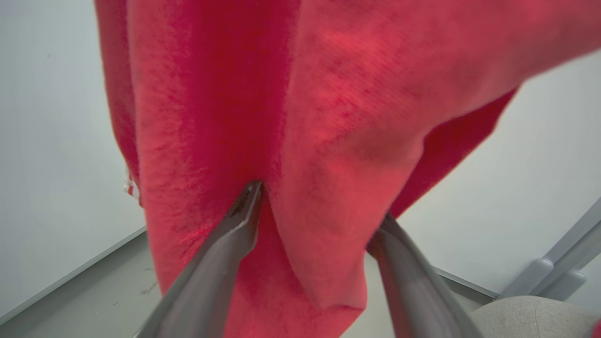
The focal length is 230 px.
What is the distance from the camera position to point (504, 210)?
0.494 m

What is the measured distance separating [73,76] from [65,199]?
0.783ft

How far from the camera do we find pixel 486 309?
0.347m

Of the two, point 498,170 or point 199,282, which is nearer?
point 199,282

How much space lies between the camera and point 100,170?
0.472 meters

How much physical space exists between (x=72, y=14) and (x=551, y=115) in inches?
34.06

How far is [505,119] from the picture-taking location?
1.417 feet

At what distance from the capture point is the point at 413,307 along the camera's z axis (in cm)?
5.8

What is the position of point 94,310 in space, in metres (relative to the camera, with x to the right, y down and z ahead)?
(-0.474, 0.326, 0.499)

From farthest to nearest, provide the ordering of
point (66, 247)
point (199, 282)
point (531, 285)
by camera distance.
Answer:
point (531, 285) > point (66, 247) > point (199, 282)

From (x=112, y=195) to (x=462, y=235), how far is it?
2.756ft

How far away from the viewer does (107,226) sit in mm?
527

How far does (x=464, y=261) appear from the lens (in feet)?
1.918

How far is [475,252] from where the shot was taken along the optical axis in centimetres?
56.1

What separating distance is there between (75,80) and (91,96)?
0.118ft

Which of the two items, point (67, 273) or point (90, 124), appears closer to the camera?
point (90, 124)

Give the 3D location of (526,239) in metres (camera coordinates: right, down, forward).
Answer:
(0.508, 0.160, 0.496)

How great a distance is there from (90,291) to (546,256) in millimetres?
1070

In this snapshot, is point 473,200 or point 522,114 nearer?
point 522,114

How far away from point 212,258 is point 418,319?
5.8cm

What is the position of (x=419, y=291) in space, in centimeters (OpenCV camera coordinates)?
(3.2, 3.3, 6.0)

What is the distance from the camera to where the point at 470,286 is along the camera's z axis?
60.6 cm

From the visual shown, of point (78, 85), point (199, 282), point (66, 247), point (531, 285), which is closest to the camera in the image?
point (199, 282)
